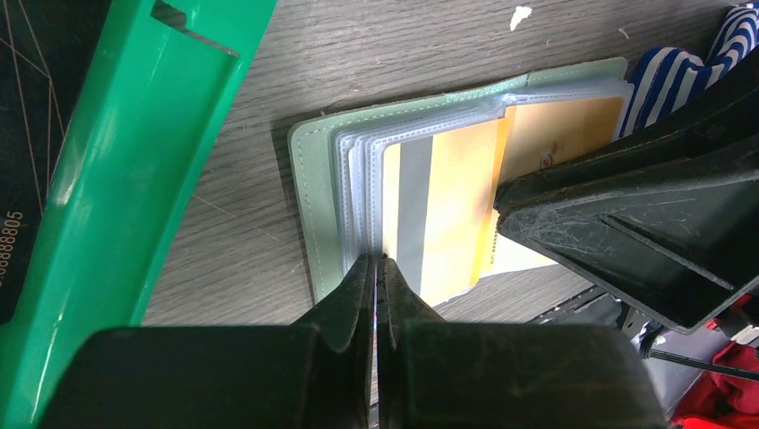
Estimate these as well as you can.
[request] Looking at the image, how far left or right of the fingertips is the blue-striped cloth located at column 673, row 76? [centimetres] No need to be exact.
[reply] Around 14 centimetres right.
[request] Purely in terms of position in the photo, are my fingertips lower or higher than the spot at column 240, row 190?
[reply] The fingertips are lower in the photo.
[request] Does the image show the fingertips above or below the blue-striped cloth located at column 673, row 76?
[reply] In the image, the fingertips are below the blue-striped cloth located at column 673, row 76.
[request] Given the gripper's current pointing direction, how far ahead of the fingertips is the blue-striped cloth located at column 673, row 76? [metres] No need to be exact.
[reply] Roughly 0.08 metres ahead of the tips.
